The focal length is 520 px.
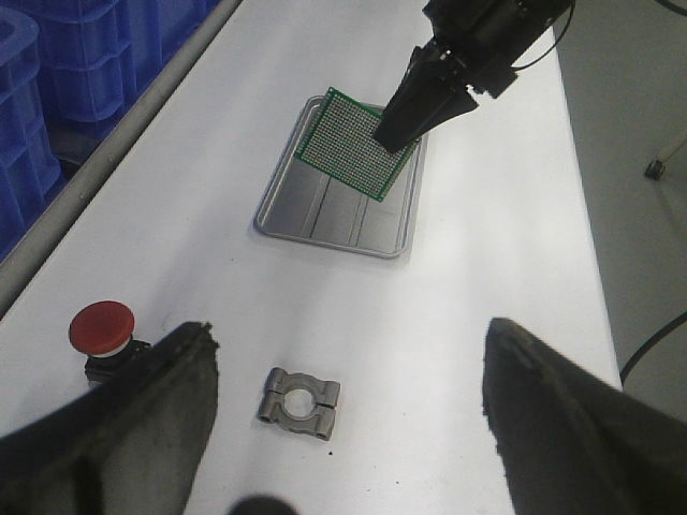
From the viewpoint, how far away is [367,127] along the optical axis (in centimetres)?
41.9

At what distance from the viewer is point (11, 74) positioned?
0.366 metres

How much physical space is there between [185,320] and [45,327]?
105mm

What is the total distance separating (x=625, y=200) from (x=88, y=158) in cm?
193.0

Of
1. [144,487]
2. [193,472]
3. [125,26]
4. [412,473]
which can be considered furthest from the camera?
[125,26]

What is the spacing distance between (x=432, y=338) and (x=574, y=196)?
25.4 cm

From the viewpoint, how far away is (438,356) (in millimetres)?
423

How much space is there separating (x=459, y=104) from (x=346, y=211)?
18.3 centimetres

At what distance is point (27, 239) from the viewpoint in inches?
17.02

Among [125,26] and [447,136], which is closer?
[125,26]

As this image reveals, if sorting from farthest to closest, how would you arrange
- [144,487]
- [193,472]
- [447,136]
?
[447,136] → [193,472] → [144,487]

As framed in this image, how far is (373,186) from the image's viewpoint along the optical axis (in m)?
0.447

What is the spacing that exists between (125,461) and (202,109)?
60.0cm

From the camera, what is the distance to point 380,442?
373 mm

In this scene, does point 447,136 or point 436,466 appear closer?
point 436,466

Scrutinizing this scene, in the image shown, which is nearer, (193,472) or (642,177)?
(193,472)

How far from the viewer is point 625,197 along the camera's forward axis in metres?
1.961

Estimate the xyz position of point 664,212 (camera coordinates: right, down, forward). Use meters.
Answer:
(1.155, -0.075, 1.913)

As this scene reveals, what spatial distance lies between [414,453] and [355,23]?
0.658m

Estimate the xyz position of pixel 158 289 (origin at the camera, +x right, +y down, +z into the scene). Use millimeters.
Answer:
(-158, 47, 449)

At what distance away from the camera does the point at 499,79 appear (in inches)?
13.65

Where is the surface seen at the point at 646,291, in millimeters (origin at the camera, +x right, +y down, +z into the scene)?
(941, 179, 1654)

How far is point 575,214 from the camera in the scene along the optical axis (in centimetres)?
55.0
